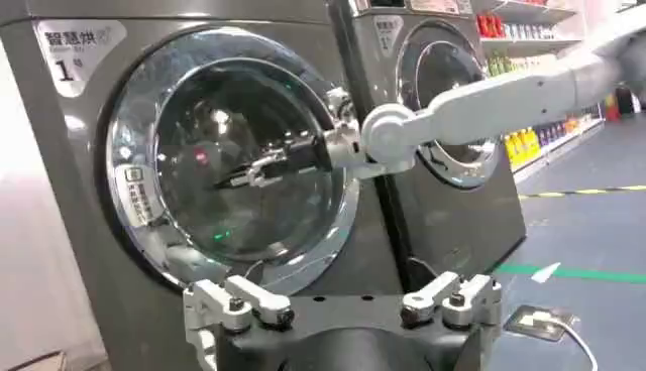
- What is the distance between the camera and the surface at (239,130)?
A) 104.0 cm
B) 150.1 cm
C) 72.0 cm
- C
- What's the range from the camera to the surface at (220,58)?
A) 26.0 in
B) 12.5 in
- A
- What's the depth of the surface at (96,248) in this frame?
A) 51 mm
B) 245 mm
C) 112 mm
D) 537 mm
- D
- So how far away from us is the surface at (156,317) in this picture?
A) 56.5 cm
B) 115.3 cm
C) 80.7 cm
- A
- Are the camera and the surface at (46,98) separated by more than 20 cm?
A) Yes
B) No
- A
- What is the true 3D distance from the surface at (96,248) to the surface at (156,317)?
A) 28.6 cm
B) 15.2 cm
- B
